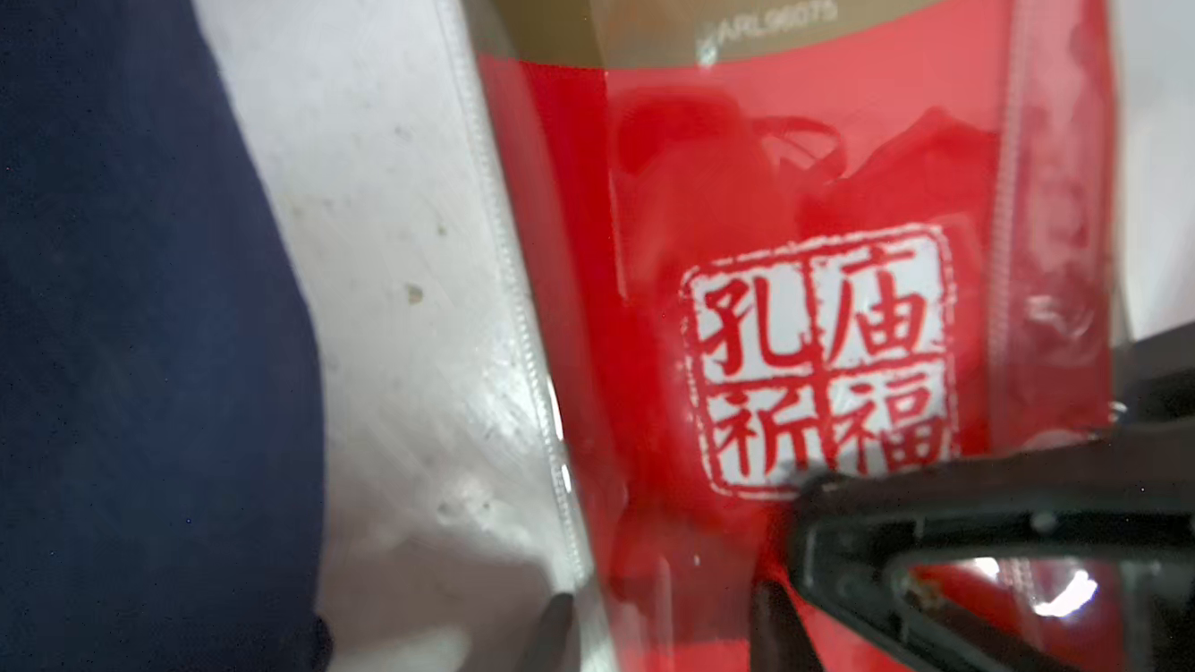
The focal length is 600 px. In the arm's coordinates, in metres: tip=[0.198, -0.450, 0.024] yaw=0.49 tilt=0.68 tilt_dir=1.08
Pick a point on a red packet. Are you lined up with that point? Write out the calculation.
Red packet: pixel (782, 182)
Going straight down, the gripper lands at: (627, 623)
Gap right in the image ≈ 0.015 m
Gap up in the image ≈ 0.066 m
Image right, in the arm's axes = (cos(yaw), sin(yaw)) = (cos(0.49), sin(0.49)) = (0.882, 0.471)
Image up, in the arm's axes = (-sin(yaw), cos(yaw)) = (-0.471, 0.882)
Move = gap right × image right + gap up × image up = 0.015 × (0.882, 0.471) + 0.066 × (-0.471, 0.882) = (-0.018, 0.065) m
Target = tip + move = (0.198, -0.450) + (-0.018, 0.065) = (0.180, -0.385) m
Distance to move = √((-0.018)² + 0.065²) = 0.067 m
Lined up (within 0.02 m)? 0.067 ≥ 0.02, so no
